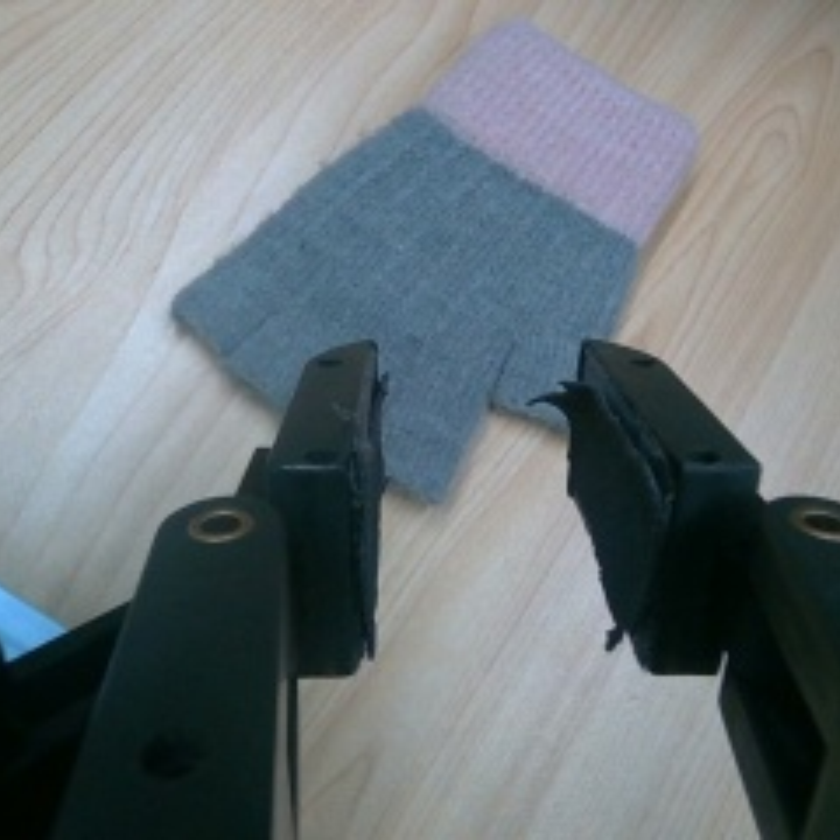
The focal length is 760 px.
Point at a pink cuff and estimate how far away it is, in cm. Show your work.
Location: (547, 113)
Opposite edges: (461, 62), (674, 189)
Size in the image = √((674 − 461)² + (189 − 62)²) = 248 px
Actual size ≈ 7.8 cm
Depth = focal length × actual size ÷ size in the image = 760 × 7.8 ÷ 248 = 23.9 cm
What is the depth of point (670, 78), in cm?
27.1
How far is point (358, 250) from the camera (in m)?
0.218
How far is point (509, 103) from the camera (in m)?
0.234
